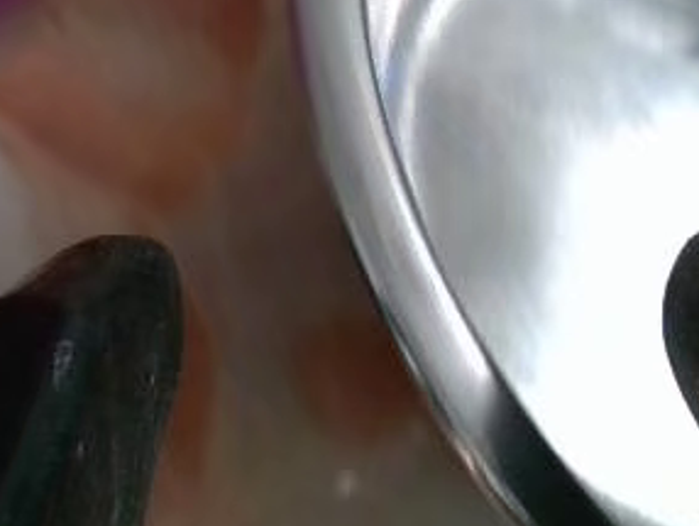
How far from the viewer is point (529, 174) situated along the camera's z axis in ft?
0.513

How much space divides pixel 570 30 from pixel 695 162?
3.2cm

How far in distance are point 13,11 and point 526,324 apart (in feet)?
0.281

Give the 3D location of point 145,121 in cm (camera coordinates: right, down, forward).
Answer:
(-2.8, -2.0, 13.7)

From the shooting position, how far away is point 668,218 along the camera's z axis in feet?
0.545

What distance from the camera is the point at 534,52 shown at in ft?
0.539

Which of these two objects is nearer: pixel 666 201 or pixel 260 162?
pixel 260 162

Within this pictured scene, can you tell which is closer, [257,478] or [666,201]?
[257,478]

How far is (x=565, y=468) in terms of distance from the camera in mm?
93

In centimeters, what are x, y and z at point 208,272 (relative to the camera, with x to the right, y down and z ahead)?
(-1.9, 0.1, 13.3)

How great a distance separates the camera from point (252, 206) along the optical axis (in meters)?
0.138

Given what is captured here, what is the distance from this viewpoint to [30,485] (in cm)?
6.2

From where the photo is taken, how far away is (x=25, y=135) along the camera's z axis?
129mm

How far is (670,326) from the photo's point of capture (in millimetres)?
106

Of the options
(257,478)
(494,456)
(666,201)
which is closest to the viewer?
(494,456)

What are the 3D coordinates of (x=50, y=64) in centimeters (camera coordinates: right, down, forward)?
(-4.1, -2.7, 13.3)

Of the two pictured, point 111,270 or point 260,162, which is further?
point 260,162

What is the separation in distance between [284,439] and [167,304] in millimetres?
33

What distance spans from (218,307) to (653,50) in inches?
3.77

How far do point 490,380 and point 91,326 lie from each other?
37 mm

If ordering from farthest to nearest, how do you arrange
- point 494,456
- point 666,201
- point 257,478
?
point 666,201 > point 257,478 > point 494,456

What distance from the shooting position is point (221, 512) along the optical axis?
4.82 inches

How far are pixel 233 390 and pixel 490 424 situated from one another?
0.046m
